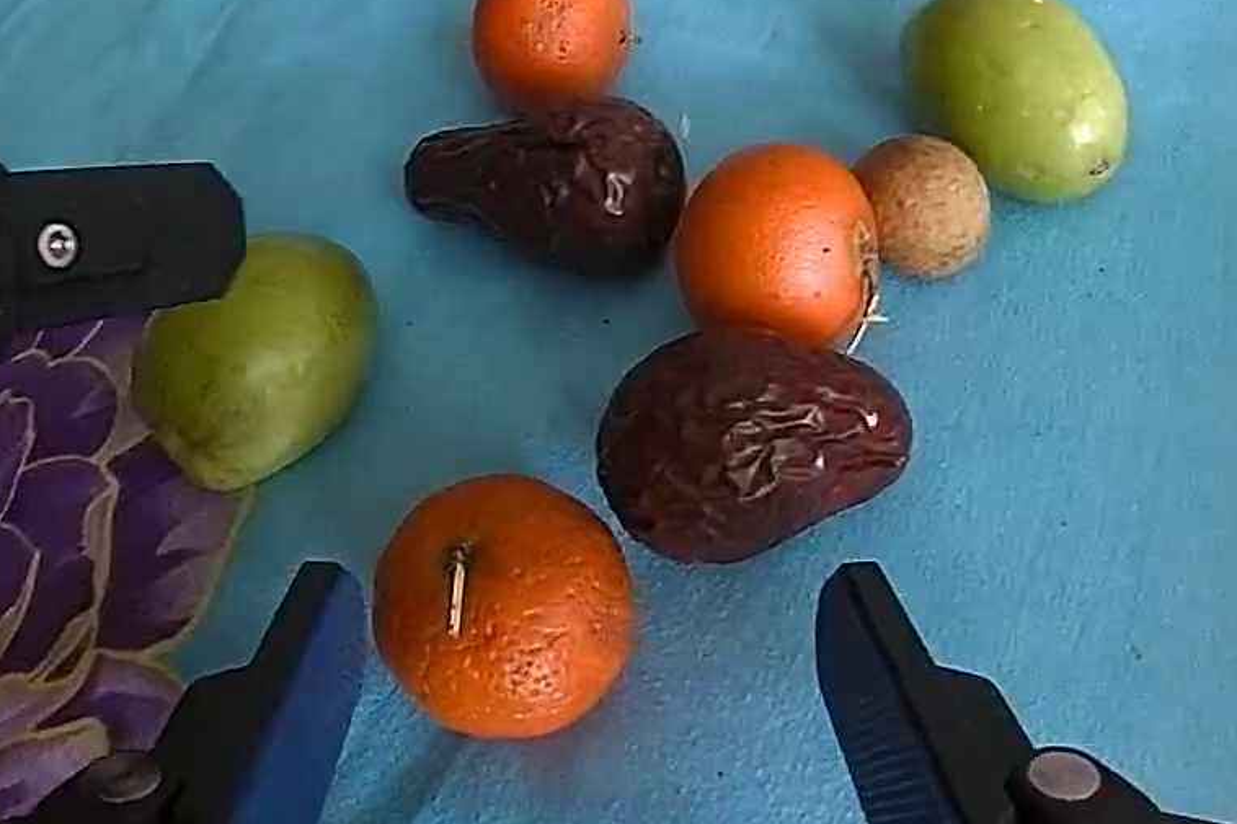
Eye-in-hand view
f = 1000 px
1. Tell me how wide the wrinkled brown date at (735, 439) is.
(A) 42 millimetres
(B) 67 millimetres
A
2. Tell me how far it is between the wrinkled brown date at (735, 439) and the small tan fruit at (926, 188).
(A) 65 millimetres
(B) 38 millimetres
(C) 22 millimetres
(D) 13 millimetres
A
